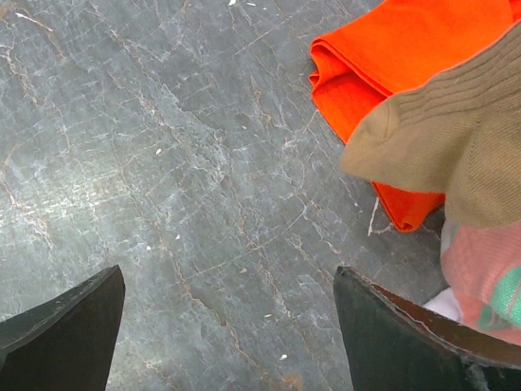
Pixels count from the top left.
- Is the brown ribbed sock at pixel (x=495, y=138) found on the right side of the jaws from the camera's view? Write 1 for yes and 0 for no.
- 1
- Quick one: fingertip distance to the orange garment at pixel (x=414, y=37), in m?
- Roughly 0.312 metres.
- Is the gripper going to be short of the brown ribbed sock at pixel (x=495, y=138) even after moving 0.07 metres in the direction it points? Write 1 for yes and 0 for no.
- 0
